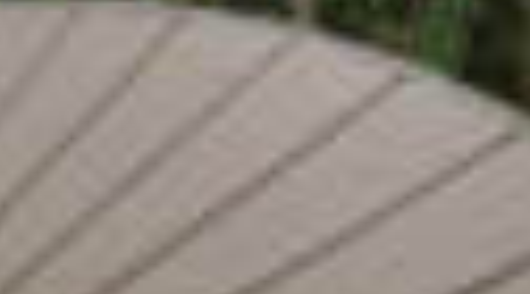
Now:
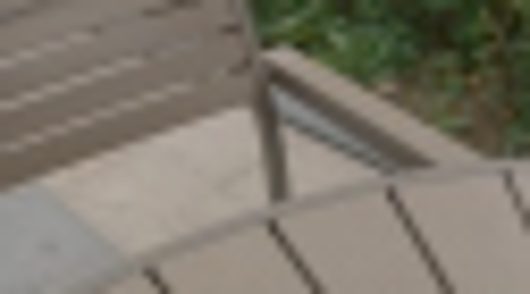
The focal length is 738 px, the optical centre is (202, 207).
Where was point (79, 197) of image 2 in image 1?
out of view
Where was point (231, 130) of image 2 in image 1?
out of view
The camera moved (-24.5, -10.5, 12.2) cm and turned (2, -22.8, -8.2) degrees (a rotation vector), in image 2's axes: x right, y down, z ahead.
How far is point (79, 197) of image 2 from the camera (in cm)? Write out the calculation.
In image 1: out of view, so can't triangulate
Estimated depth ≈ 181.7 cm
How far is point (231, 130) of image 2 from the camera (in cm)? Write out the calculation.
In image 1: out of view, so can't triangulate
Estimated depth ≈ 198.2 cm
